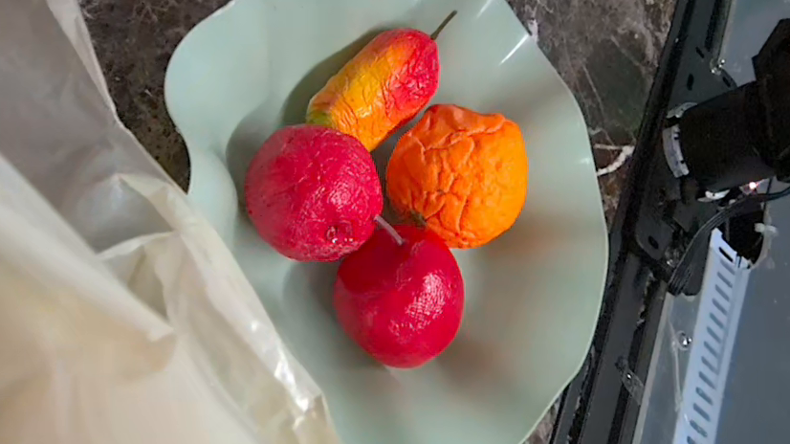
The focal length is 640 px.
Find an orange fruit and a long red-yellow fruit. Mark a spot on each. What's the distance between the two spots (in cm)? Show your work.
Orange fruit: pixel (459, 173), depth ≈ 29.6 cm
Long red-yellow fruit: pixel (376, 86), depth ≈ 30.4 cm
Difference in the image plane ≈ 5.4 cm
Depth difference = 30.4 − 29.6 = 0.8 cm
Distance = √(difference in the image plane² + depth difference²) = √(5.4² + 0.8²) = 5.5 cm
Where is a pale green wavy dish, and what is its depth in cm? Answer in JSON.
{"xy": [530, 330], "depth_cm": 31.7}
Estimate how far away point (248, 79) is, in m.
0.281
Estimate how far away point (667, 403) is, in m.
0.414
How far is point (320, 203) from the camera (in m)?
0.260
